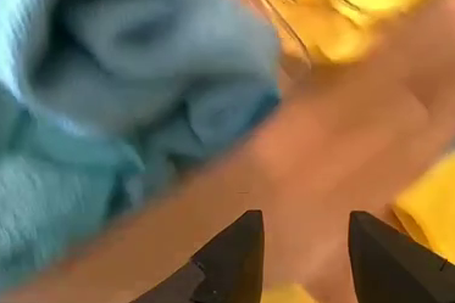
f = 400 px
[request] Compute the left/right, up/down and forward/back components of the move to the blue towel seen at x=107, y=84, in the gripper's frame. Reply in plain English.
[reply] Shift 0.084 m left, 0.029 m up and 0.079 m forward.
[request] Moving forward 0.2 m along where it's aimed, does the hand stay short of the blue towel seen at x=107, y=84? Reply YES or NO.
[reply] NO
